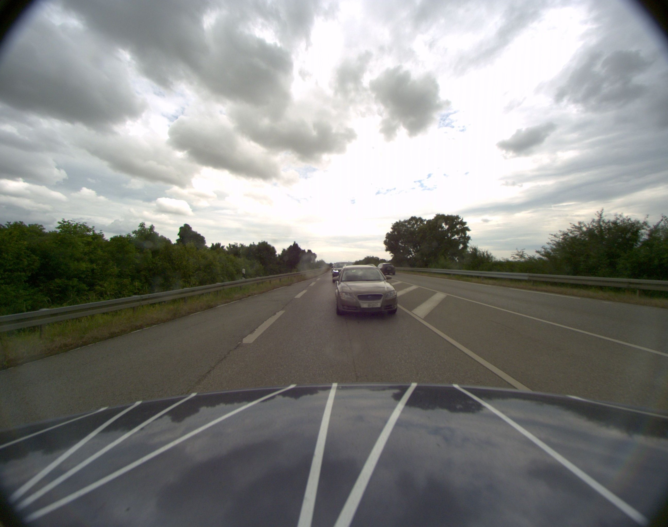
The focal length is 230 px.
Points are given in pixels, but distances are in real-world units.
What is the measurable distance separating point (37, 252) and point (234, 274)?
58.3ft

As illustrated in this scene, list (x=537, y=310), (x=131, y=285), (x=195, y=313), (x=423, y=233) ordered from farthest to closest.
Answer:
1. (x=423, y=233)
2. (x=131, y=285)
3. (x=195, y=313)
4. (x=537, y=310)

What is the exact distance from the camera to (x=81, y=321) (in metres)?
5.53

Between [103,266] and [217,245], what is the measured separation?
66.3 meters

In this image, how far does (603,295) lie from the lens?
8854 mm

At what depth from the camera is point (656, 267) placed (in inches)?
322

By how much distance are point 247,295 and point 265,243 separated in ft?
167

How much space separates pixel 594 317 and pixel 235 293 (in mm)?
13408

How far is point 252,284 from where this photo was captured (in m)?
13.5

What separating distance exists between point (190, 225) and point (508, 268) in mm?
34692

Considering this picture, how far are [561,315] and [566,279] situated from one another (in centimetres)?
480

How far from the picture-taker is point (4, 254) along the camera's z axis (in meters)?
11.0

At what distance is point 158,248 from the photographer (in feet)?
62.7

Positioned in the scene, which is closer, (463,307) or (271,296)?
(463,307)

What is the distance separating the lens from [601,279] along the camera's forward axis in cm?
980

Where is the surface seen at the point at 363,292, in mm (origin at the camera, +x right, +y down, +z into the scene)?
(766, 731, 6437)

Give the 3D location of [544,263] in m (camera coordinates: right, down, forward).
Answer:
(11.86, -0.16, 13.32)

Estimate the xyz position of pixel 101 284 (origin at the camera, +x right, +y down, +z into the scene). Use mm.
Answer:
(-13366, 1081, 13415)

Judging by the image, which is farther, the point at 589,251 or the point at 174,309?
the point at 589,251

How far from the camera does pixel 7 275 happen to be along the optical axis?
10238 millimetres

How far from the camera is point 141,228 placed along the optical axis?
18864 millimetres

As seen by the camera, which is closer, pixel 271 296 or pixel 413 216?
pixel 271 296

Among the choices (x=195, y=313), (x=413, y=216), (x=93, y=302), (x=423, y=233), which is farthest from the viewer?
(x=413, y=216)
